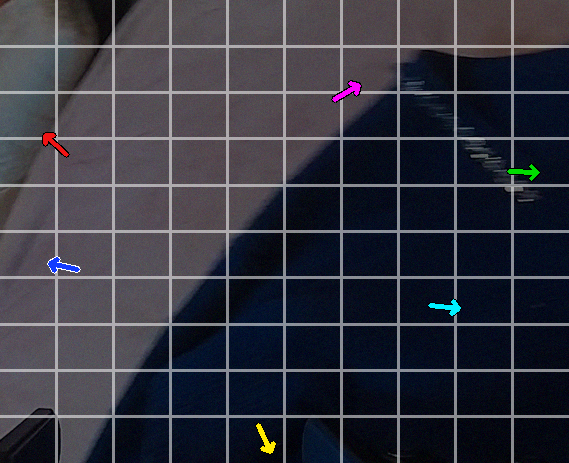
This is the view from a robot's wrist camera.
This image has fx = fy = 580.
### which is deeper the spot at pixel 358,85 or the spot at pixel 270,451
The spot at pixel 358,85 is farther.

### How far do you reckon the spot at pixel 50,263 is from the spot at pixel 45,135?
Approximately 31.7 centimetres.

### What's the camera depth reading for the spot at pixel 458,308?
Around 15.5 centimetres.

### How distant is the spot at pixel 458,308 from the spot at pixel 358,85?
Close to 16.3 centimetres.

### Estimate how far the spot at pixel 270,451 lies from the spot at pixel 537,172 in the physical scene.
It comes to 11.7 centimetres.

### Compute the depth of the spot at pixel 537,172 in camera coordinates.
I'd estimate 16.3 centimetres.

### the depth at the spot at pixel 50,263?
50.3 centimetres.

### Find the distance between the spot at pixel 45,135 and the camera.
Around 74.9 centimetres.

